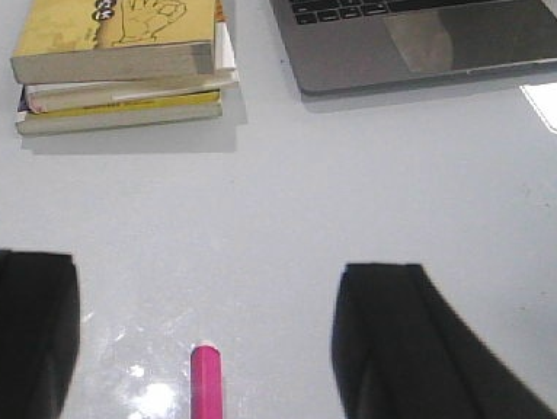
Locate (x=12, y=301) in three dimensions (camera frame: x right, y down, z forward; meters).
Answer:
(-0.037, 0.013, 0.098)

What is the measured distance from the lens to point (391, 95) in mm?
544

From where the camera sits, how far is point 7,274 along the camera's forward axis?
104 millimetres

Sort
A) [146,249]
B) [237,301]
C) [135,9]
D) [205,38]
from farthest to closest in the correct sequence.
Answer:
1. [135,9]
2. [205,38]
3. [146,249]
4. [237,301]

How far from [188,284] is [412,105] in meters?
0.224

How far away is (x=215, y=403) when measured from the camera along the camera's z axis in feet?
1.180

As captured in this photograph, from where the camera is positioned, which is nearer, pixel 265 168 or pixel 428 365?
pixel 428 365

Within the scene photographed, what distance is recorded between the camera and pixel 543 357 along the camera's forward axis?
0.394 m

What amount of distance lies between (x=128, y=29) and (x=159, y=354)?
0.233 meters

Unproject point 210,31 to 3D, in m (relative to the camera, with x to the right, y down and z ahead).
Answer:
(-0.047, -0.124, 0.485)

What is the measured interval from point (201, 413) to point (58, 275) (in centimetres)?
26.4

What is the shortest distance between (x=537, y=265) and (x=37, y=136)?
0.349 meters

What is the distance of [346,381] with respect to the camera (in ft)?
0.345

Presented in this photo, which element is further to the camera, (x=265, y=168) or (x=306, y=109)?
(x=306, y=109)

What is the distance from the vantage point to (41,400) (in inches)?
3.48

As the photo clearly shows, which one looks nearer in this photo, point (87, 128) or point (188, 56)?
point (188, 56)

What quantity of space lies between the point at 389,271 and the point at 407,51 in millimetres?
480

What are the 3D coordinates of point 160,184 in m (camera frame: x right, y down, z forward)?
(-0.080, -0.017, 0.482)

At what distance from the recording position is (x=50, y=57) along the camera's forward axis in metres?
0.482

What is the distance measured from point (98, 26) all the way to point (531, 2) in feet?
1.187

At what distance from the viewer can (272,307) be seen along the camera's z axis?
1.358ft

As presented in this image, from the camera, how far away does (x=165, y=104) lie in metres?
0.515

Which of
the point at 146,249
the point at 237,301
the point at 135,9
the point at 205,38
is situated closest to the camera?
the point at 237,301
